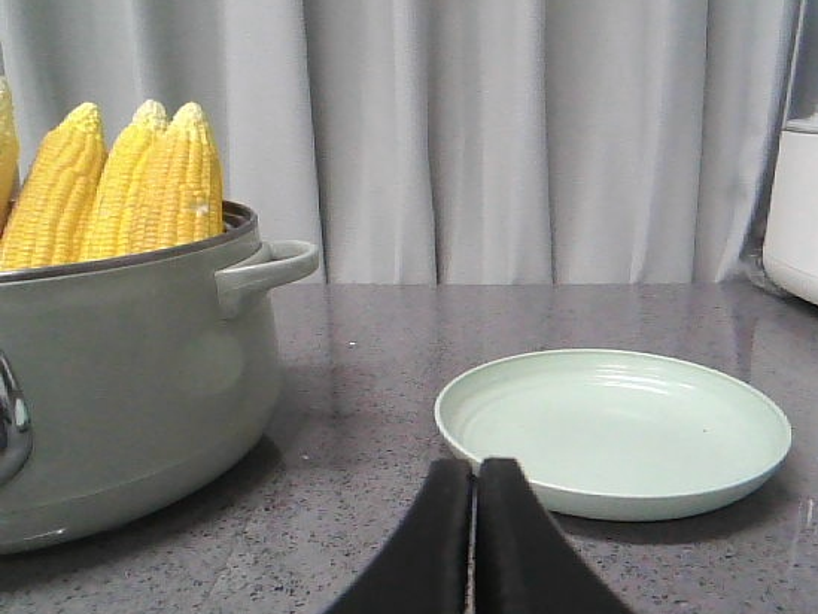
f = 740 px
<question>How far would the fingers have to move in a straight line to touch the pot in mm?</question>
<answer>252 mm.</answer>
